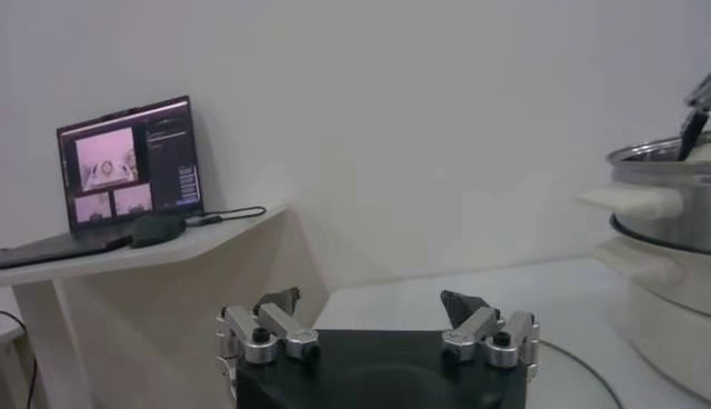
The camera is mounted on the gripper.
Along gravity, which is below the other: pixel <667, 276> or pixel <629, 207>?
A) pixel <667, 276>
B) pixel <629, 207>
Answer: A
